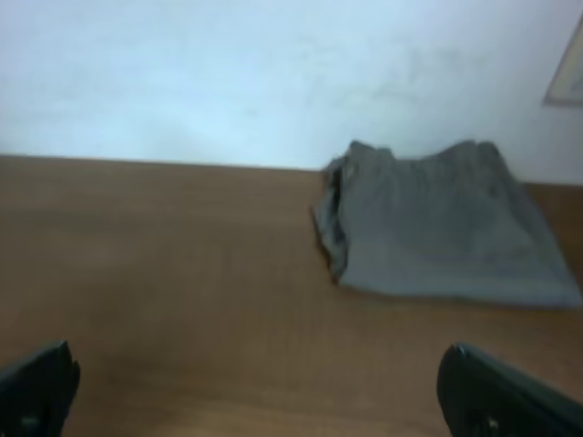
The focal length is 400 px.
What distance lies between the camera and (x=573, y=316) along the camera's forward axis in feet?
1.475

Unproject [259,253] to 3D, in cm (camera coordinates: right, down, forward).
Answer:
(-4.2, 4.4, 50.1)

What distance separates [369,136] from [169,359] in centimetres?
43.7

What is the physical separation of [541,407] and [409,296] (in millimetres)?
406

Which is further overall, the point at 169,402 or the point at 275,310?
the point at 275,310

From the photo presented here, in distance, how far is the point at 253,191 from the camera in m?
0.609

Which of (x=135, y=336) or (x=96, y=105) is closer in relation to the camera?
(x=135, y=336)

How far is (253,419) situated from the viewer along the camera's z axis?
1.106 ft

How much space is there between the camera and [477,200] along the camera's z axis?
50.7 cm

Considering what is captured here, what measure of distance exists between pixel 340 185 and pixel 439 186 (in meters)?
0.129

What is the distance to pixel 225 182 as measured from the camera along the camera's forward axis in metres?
0.624

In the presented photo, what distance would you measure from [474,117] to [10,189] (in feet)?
2.360

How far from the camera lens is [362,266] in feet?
1.466

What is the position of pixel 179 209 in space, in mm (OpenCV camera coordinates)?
(-165, -13, 564)

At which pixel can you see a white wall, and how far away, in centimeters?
(176, 73), 57.5 centimeters

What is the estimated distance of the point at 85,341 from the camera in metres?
0.385

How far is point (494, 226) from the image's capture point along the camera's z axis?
48.1cm

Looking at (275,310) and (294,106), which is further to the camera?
(294,106)
